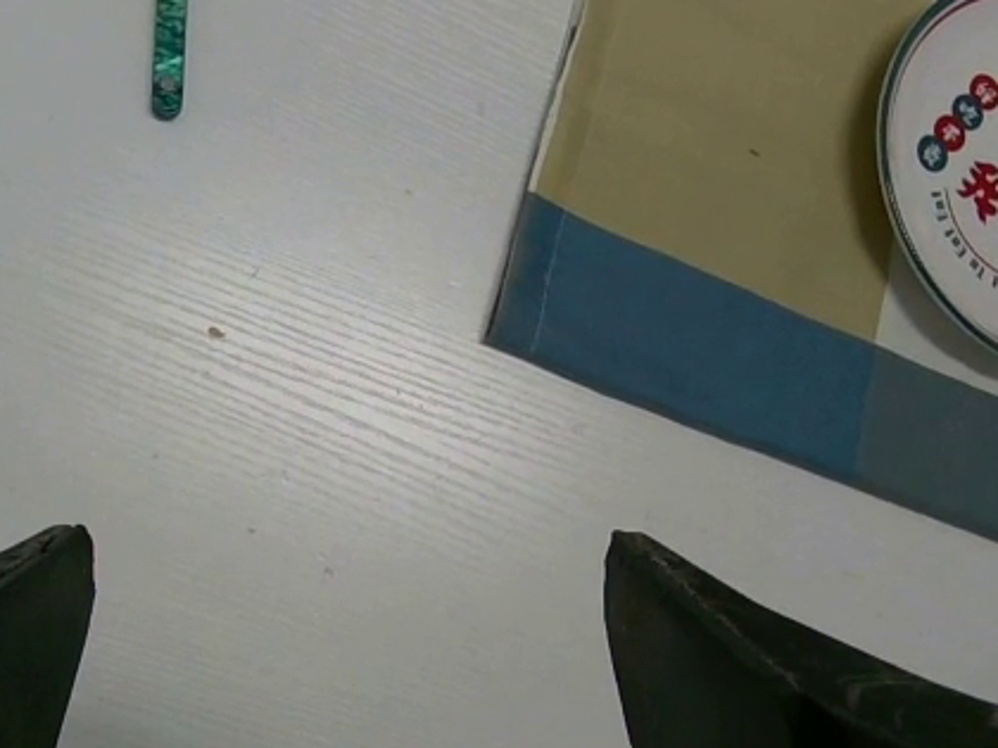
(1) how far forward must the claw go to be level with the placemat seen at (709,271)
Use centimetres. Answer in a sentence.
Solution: Only counting the approach direction, the placemat is forward of the fingertip plane by 24.4 cm.
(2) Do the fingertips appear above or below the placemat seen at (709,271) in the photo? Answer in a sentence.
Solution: In the photo, the fingertips are below the placemat seen at (709,271).
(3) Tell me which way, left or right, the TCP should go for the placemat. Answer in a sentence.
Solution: In this image, the placemat sits on the gripper's right.
